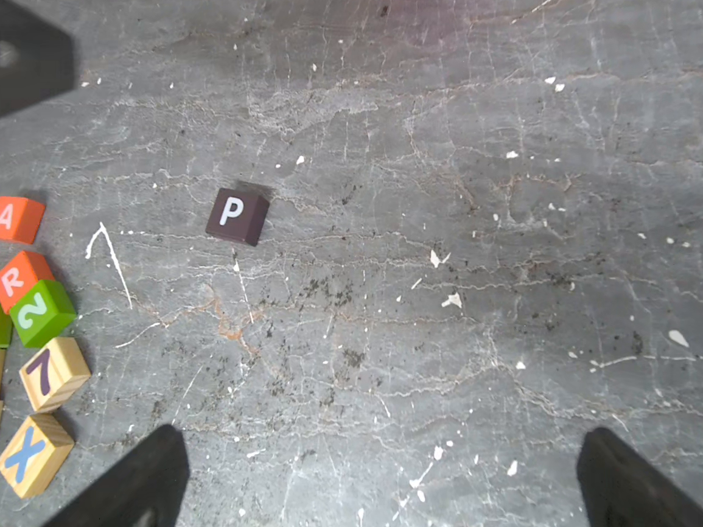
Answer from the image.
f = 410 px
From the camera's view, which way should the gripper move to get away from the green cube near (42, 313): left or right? right
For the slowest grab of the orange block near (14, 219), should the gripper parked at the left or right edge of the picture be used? right
